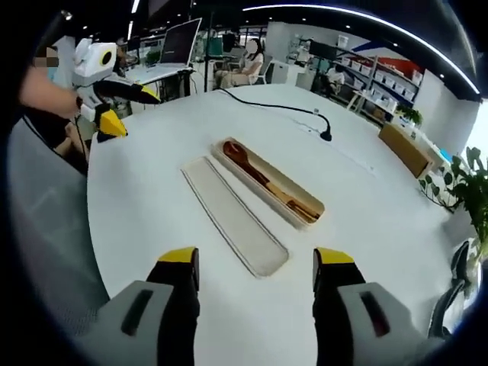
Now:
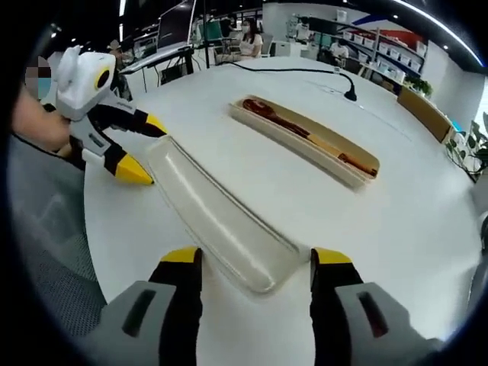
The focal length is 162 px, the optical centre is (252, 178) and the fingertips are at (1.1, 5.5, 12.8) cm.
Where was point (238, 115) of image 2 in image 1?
[217, 156]
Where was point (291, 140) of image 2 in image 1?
[254, 185]
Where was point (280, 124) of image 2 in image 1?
[246, 171]
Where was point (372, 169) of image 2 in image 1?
[316, 214]
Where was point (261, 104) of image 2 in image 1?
[238, 148]
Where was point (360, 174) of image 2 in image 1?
[302, 219]
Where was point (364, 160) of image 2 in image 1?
[310, 205]
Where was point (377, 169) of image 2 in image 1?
[320, 213]
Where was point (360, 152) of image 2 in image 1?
[308, 198]
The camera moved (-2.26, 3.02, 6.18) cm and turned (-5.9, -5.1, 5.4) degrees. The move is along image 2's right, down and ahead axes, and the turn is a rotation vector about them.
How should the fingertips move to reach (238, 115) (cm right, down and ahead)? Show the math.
In image 1: (217, 156)
Lens distortion: too large to triangulate
Estimated depth ~ 23.5 cm
Right of the camera ~ -2.2 cm
Down from the camera ~ -9.7 cm
From the fingertips = (right, down, depth) - fingertips = (-2.2, -9.7, 23.5) - (1.1, 5.5, 12.8) = (-3.3, -15.2, 10.7) cm
Between the fingers? no
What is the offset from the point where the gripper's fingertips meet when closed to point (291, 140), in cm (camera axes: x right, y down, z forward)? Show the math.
In image 1: (254, 185)
Lens distortion: too large to triangulate
Estimated depth ~ 18.7 cm
Right of the camera ~ 4.7 cm
Down from the camera ~ -4.5 cm
From the fingertips = (right, down, depth) - fingertips = (4.7, -4.5, 18.7) - (1.1, 5.5, 12.8) = (3.6, -10.0, 5.9) cm
Between the fingers? no
